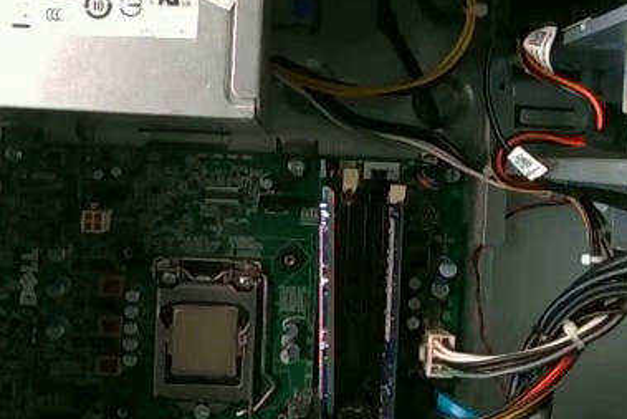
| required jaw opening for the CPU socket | 4.6 centimetres |
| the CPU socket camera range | 30.2 centimetres |
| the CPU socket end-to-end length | 6.6 centimetres |
